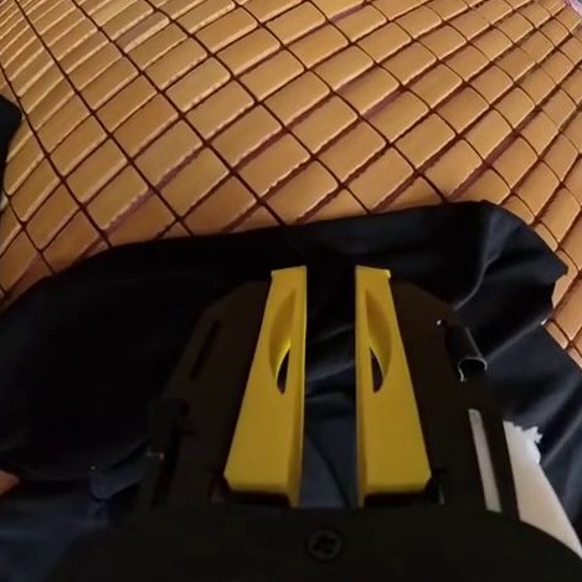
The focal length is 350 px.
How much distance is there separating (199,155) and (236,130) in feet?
0.085

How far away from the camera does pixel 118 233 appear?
0.184 meters

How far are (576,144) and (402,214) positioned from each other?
163 millimetres

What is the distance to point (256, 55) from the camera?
190 millimetres

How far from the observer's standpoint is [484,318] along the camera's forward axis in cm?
17.3

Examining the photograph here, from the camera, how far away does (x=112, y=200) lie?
7.27 inches

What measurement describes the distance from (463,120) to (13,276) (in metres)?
0.304

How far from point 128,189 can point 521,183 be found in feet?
0.798

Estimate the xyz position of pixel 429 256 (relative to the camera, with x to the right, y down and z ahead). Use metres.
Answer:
(0.075, -0.018, 0.177)

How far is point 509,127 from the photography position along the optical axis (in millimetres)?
188

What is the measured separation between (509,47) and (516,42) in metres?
0.013

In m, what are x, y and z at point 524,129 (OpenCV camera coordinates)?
(0.159, -0.110, 0.188)

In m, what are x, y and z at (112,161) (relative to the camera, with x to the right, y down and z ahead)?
(-0.108, -0.075, 0.185)

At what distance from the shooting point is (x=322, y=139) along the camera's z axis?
188 mm

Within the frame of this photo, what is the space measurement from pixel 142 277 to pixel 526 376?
0.226 meters

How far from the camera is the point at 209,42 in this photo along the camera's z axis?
0.619ft

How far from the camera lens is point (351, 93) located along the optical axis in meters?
0.191

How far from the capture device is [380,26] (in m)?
0.196
